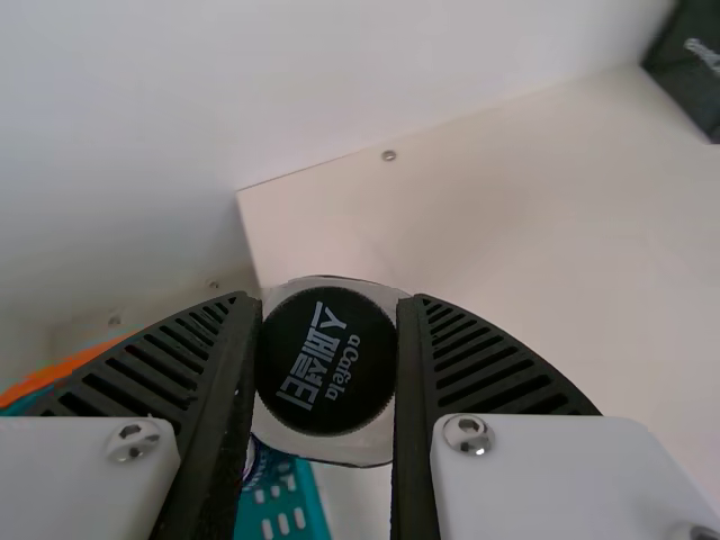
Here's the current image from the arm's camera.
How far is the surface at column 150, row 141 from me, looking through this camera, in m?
0.381 meters
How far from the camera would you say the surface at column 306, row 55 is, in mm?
362 millimeters
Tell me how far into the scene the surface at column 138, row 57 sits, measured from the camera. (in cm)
31.8 centimeters
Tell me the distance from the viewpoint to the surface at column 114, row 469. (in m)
0.061 meters
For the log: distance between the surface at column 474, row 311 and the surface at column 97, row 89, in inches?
14.0 inches
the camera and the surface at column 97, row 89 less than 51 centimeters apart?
Yes
